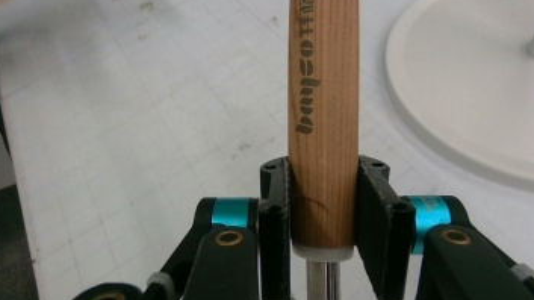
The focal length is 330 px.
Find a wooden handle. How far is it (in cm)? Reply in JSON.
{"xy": [324, 9], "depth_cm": 8.4}
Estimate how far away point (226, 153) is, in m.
0.238
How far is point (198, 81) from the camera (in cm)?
28.3
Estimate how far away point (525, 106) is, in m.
0.199
